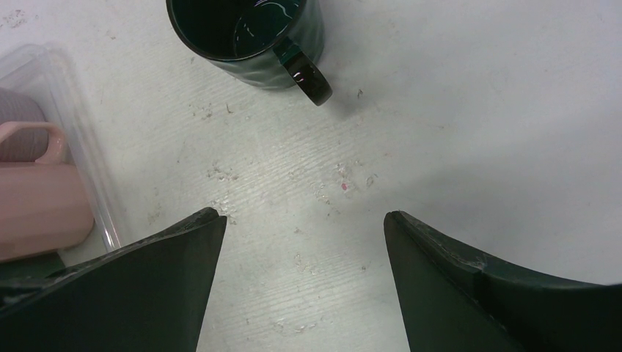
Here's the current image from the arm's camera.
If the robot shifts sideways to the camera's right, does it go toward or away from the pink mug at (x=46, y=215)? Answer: away from
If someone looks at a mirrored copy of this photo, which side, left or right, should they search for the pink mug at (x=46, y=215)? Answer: right
